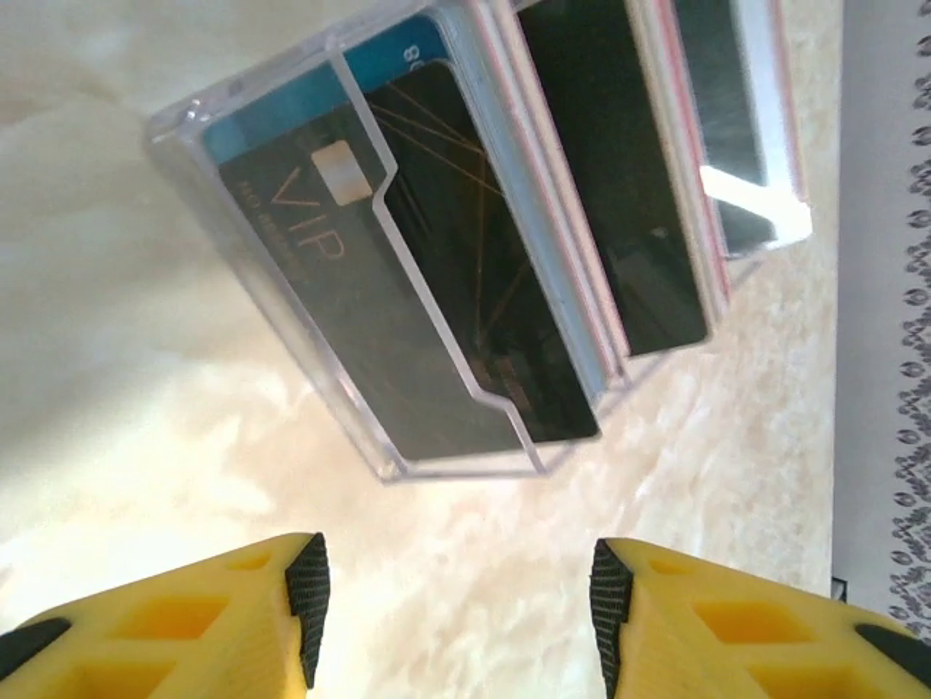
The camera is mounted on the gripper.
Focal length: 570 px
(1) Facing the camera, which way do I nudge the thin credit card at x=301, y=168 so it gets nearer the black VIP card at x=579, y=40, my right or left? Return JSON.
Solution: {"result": "left"}
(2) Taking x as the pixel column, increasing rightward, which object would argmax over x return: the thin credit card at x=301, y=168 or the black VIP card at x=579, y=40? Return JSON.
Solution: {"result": "the black VIP card"}
